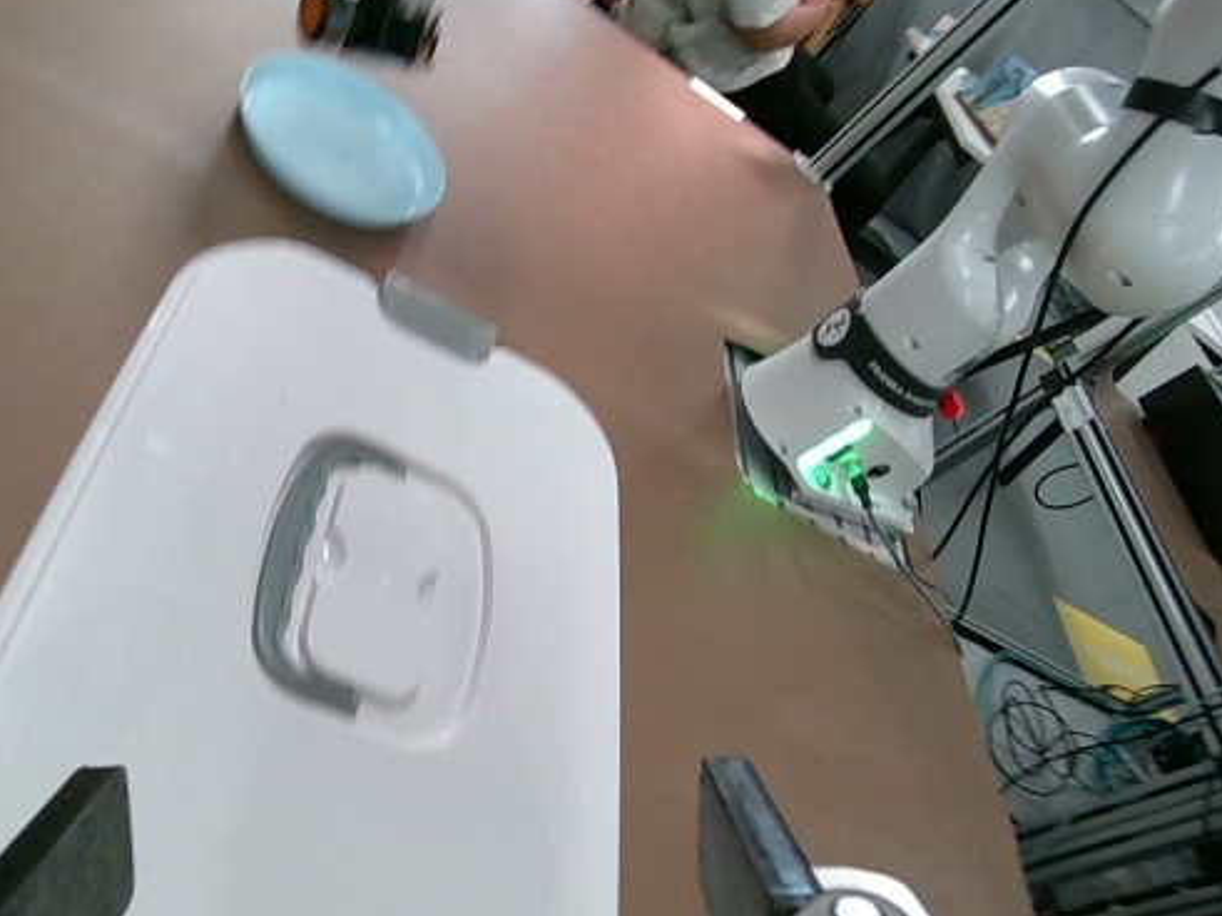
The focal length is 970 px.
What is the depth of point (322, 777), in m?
0.313
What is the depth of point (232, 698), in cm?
31.2
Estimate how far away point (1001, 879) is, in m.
0.756
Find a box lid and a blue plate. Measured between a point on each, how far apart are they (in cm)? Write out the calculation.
Box lid: at (155, 556), depth: about 32.6 cm
Blue plate: at (342, 138), depth: about 82.4 cm
Gap across the image: about 28.6 cm
Depth gap = 82.4 - 32.6 = 49.8 cm
Distance = sqrt(gap across the image^2 + depth gap^2) = sqrt(28.6^2 + 49.8^2) = 57.4 cm
